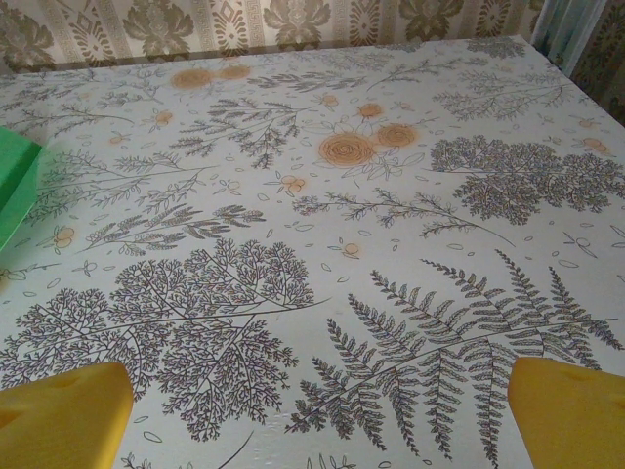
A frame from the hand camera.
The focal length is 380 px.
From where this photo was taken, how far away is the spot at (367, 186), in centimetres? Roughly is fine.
About 25 centimetres.
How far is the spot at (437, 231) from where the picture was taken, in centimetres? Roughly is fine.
Its depth is about 23 centimetres.
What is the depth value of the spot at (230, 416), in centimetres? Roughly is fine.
Close to 16 centimetres.
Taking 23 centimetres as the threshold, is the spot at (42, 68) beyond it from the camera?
Yes.
